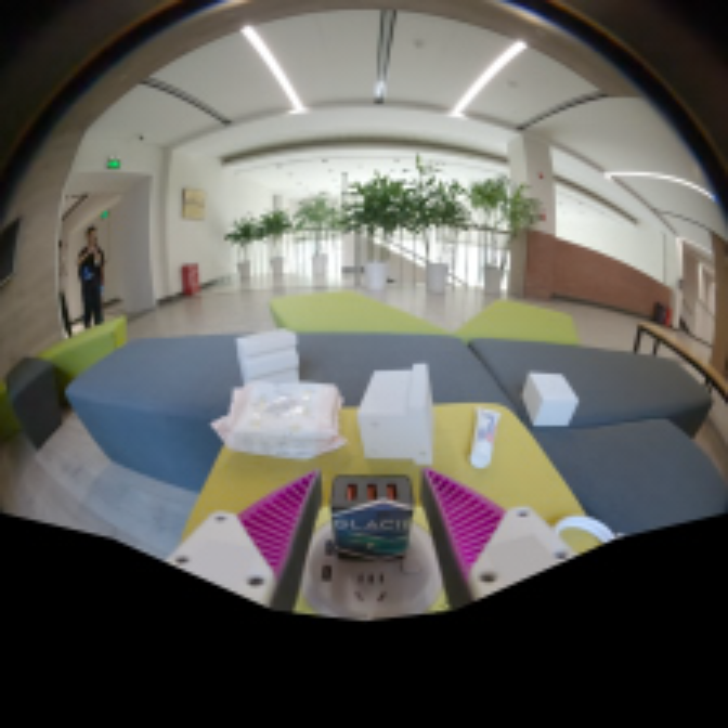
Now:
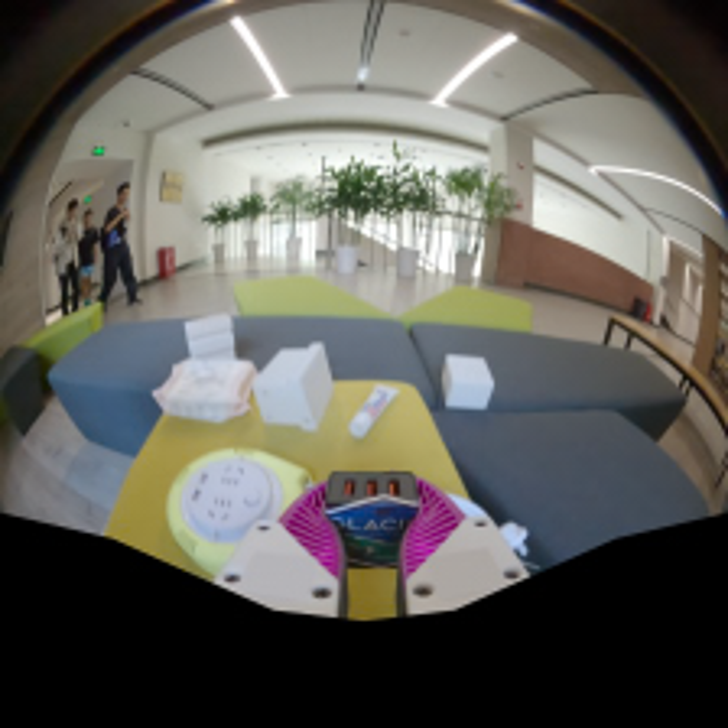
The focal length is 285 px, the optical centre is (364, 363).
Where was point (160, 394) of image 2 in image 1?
[224, 425]
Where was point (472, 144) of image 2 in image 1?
[491, 156]
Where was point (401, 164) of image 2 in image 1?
[426, 177]
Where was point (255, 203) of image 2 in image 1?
[278, 220]
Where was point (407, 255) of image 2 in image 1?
[437, 270]
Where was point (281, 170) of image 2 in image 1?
[301, 188]
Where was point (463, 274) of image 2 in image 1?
[492, 288]
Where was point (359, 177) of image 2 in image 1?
[385, 192]
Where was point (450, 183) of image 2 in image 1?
[475, 196]
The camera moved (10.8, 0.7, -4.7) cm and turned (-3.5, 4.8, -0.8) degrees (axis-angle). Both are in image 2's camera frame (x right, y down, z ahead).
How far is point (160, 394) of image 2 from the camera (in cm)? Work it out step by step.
In image 1: (224, 425)
Lens distortion: too large to triangulate
Depth by eye ≈ 33.4 cm
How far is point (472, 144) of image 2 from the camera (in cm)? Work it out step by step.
In image 1: (491, 156)
Lens distortion: too large to triangulate
Depth by eye ≈ 410.4 cm
